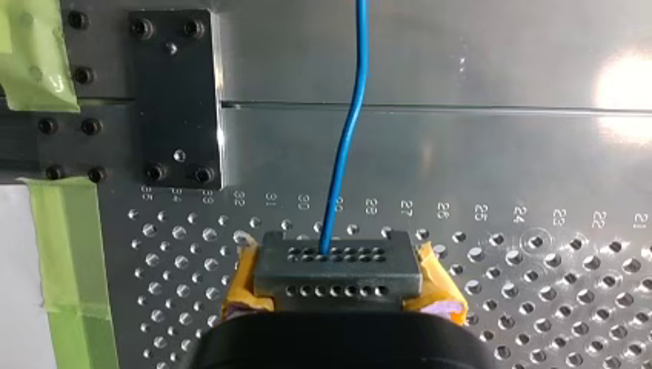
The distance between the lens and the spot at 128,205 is 12 inches.
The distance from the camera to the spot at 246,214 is 11 inches.
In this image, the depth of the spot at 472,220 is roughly 10 inches.
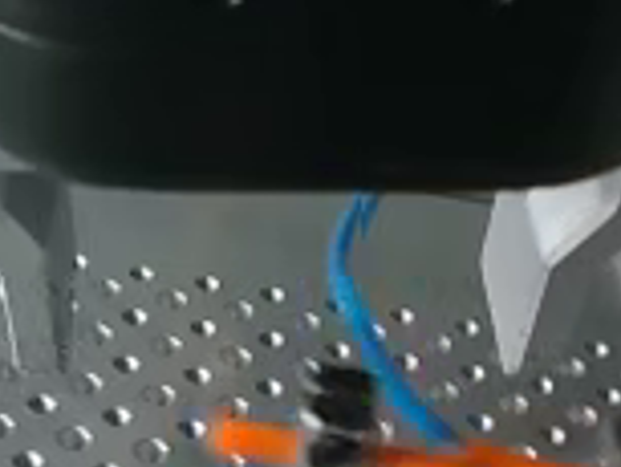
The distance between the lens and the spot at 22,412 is 12 inches.
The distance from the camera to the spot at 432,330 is 15 inches.
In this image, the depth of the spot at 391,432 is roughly 13 inches.
